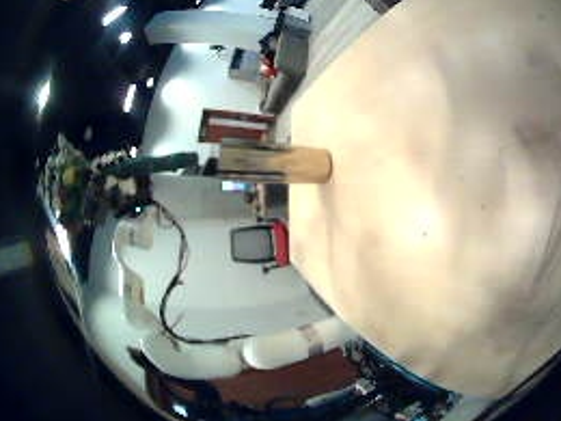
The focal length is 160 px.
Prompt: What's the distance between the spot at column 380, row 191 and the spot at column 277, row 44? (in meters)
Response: About 3.538 meters.

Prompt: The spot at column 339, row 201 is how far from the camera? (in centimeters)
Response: Around 37.6 centimeters.

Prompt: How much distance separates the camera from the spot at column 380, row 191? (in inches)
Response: 9.8 inches, roughly.

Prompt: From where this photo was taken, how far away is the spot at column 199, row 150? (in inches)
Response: The spot at column 199, row 150 sits about 143.7 inches away.

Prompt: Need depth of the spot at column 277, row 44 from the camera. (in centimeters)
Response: About 206.5 centimeters.

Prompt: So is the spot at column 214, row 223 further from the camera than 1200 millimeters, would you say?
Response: yep

